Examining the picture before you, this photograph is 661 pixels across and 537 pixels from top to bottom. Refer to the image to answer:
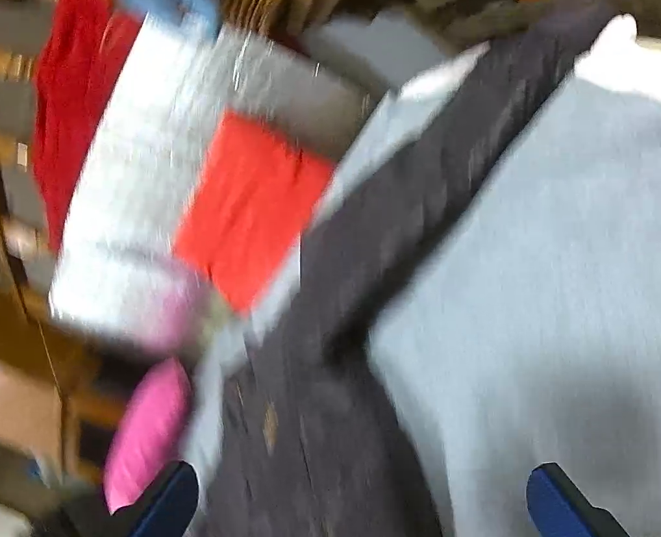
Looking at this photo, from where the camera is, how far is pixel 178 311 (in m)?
1.127

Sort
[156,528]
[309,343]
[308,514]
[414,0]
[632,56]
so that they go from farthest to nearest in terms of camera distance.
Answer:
1. [414,0]
2. [309,343]
3. [308,514]
4. [632,56]
5. [156,528]

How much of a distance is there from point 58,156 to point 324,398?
1032mm

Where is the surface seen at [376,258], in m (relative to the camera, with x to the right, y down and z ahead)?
(0.034, -0.007, 0.297)

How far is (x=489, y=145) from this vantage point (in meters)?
0.266

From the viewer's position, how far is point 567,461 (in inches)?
4.90

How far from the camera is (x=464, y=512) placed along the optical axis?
0.504 ft

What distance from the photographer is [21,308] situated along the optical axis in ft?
3.574

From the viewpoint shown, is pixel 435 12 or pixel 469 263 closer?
pixel 469 263

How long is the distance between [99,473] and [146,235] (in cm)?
82.0

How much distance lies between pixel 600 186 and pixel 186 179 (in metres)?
0.958

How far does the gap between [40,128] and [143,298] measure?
0.605 m

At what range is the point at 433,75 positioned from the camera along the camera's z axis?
440 millimetres

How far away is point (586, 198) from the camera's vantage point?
0.173m

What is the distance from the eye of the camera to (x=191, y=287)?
3.632ft

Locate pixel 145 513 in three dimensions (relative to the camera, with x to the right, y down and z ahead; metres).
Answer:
(-0.044, 0.054, 0.072)

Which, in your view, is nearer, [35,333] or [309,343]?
[309,343]

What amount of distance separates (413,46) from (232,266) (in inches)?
27.89

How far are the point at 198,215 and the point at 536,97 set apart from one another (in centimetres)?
83.3

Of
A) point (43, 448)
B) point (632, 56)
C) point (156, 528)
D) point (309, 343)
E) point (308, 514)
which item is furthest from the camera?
point (43, 448)

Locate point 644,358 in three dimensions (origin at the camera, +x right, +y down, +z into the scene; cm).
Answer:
(11.9, 2.8, 11.5)

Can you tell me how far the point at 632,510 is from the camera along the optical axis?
90 mm
